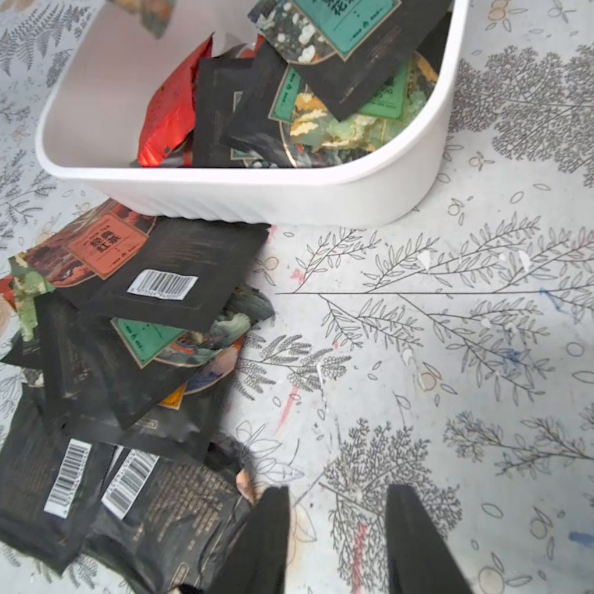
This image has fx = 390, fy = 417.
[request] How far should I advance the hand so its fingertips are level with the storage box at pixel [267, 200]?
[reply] 12.6 centimeters
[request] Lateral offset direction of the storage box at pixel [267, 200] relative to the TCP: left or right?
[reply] left
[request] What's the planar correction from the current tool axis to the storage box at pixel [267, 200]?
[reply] left 3.6 centimeters, up 3.6 centimeters
